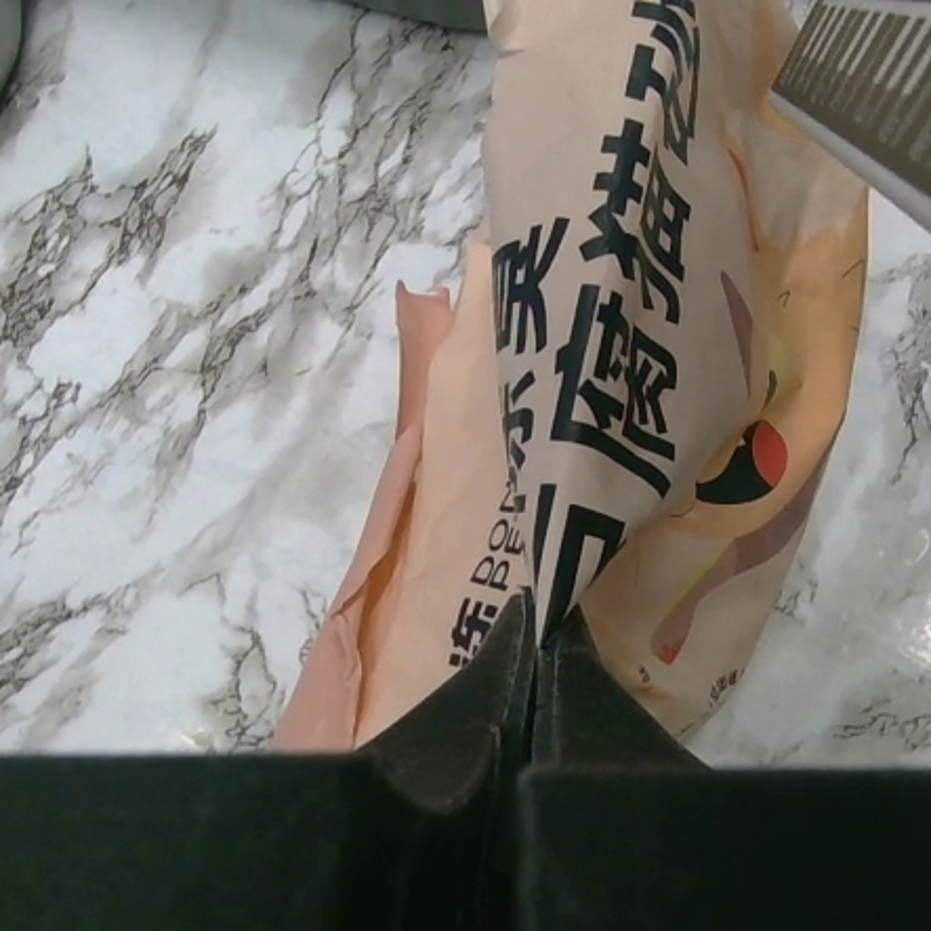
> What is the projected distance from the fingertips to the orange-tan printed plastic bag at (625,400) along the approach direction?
About 1.5 centimeters along the axis.
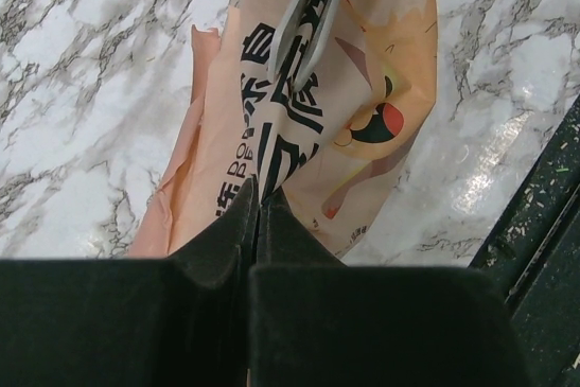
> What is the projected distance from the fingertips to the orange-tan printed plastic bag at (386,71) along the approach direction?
About 6.3 centimeters along the axis.
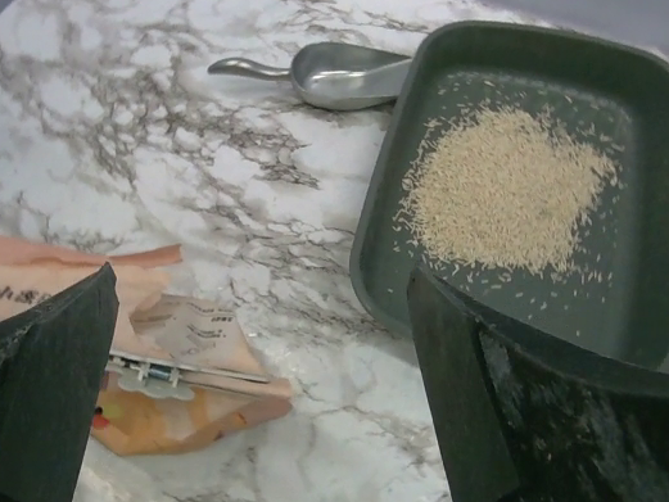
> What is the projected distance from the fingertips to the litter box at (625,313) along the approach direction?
About 13.1 centimeters along the axis.
